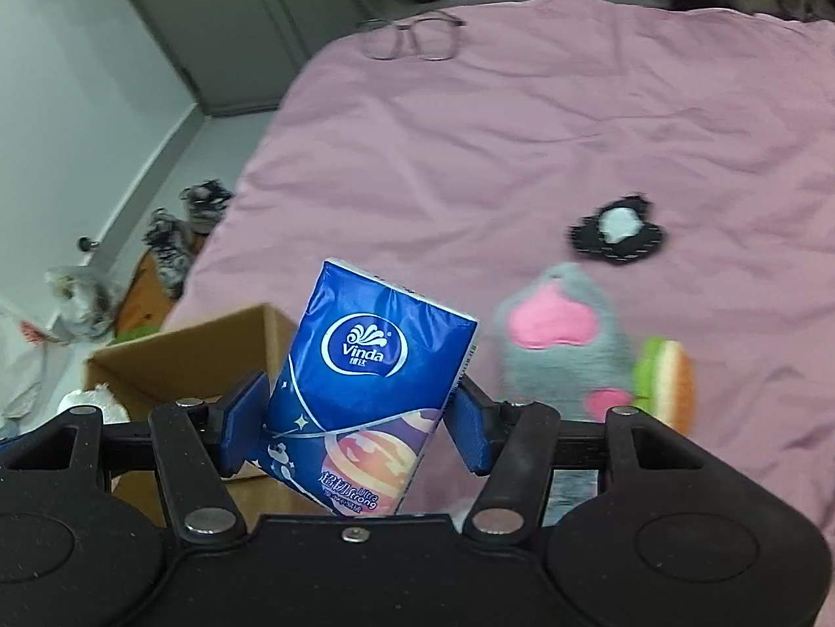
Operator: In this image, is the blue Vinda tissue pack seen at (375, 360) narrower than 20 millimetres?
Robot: No.
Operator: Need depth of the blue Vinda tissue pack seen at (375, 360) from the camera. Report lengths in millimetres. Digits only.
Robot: 120
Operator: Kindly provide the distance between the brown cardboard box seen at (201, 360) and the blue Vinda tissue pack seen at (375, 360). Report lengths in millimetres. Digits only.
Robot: 222
